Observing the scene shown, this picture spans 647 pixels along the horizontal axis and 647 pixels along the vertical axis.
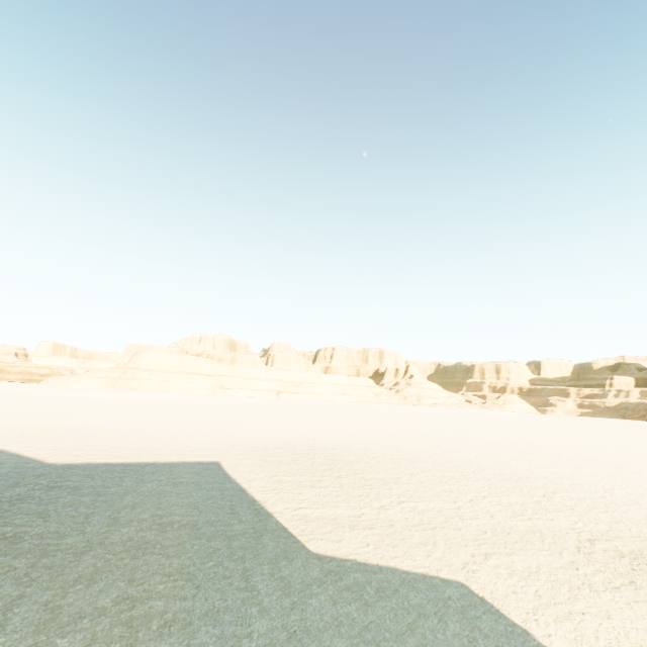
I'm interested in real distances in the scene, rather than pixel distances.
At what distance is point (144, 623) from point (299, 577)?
2.74m

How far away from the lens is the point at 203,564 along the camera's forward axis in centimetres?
668

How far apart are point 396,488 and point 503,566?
568 cm

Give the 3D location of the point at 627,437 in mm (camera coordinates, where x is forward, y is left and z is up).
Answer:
(40406, -37944, -14205)

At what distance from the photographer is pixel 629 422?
2589 inches

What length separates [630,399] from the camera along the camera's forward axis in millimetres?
78375

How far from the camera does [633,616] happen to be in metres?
5.87

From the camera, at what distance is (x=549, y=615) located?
227 inches

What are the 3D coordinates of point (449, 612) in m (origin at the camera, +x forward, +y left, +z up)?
(5.68, -2.21, -5.06)

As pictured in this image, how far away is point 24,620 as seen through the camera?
491cm

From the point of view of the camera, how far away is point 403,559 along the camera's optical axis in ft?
24.2

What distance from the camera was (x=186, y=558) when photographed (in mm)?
6875

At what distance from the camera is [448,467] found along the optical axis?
1714cm

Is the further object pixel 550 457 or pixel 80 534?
pixel 550 457

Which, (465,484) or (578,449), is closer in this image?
(465,484)

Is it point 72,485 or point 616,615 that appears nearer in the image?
point 616,615

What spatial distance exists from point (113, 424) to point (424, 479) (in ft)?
77.5

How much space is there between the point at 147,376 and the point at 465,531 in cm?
7605

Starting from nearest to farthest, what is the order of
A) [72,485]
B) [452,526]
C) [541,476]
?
[452,526]
[72,485]
[541,476]

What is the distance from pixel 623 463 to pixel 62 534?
2994 centimetres

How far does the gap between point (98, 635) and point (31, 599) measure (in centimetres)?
168

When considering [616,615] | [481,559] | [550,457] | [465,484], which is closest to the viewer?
[616,615]

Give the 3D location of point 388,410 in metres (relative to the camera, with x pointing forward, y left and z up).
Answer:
(66.12, -13.33, -17.87)
